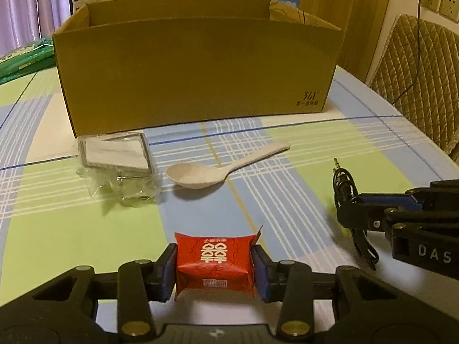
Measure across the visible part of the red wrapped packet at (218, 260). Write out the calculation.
Real size ~ 2.8 cm
Opposite edges: (218, 237), (218, 289)
Size in pixels = 289 - 237 = 52 px
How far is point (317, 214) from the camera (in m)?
0.233
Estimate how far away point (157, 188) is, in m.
0.229
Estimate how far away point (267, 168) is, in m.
0.274
